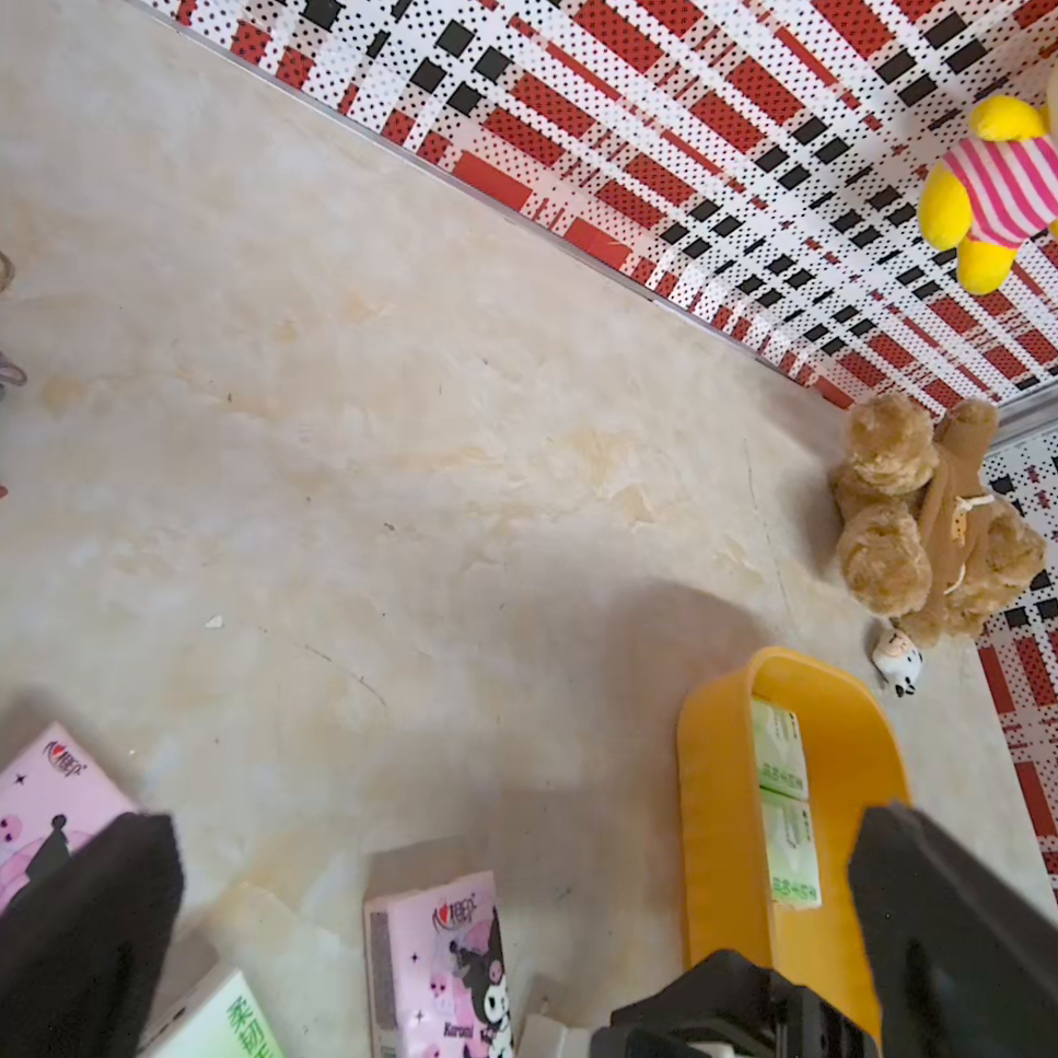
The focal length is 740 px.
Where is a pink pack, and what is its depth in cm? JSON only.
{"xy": [432, 934], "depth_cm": 29.7}
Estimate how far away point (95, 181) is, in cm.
36.2
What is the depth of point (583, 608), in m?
0.455
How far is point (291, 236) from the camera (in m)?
0.427
